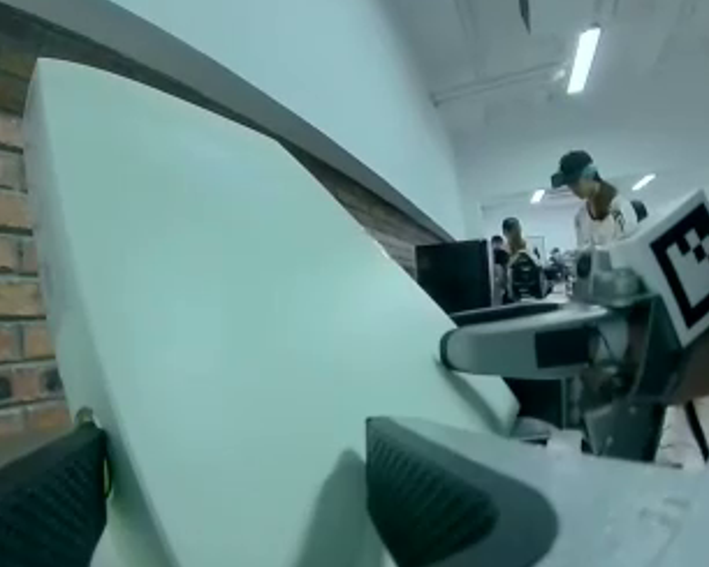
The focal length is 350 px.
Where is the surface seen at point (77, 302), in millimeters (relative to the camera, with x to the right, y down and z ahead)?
(-70, 7, 71)

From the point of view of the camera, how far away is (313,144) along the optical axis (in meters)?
0.92

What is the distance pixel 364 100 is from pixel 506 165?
3428 millimetres

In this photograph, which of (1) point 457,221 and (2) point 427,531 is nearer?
(2) point 427,531

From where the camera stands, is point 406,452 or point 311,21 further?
point 311,21

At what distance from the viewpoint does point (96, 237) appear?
0.265 feet

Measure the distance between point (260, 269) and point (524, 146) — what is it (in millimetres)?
4643

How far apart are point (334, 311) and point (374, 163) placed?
45.91 inches

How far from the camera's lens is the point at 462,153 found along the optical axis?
4174 mm

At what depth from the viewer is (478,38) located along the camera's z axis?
2.82 m

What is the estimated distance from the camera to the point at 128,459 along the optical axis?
0.191 ft

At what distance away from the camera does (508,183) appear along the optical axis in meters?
4.10

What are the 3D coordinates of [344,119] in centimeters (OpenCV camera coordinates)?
(-1.1, -48.5, 99.3)

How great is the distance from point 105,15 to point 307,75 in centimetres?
55.0

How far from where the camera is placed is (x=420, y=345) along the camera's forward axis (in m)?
0.16

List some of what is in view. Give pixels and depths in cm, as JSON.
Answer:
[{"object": "folder", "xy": [200, 413], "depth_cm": 7.6}]

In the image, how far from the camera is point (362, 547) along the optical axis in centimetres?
8.6

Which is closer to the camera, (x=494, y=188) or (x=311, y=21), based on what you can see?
(x=311, y=21)
